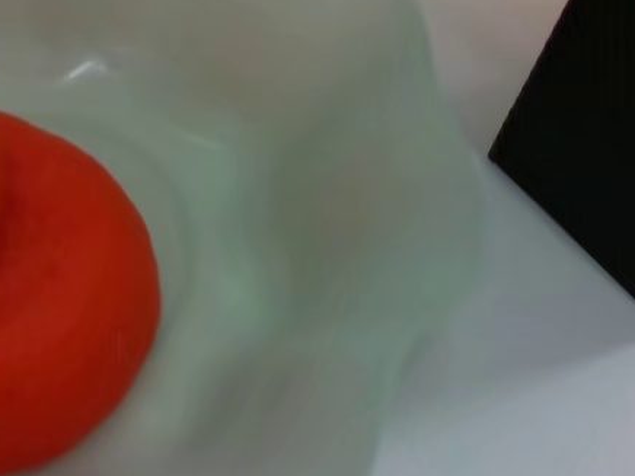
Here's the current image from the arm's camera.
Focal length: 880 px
1. From this vantage point, how far off is the spot at (430, 265)?
About 20.3 cm.
2. Length of the straight line joining the spot at (430, 265) and the spot at (463, 261)?
approx 0.8 cm
3. is the camera less than 10 cm away from the spot at (182, 307)
Write 1 for yes and 0 for no.
0
4. The spot at (586, 281) is how far from the camera?
It's roughly 26.0 cm from the lens.
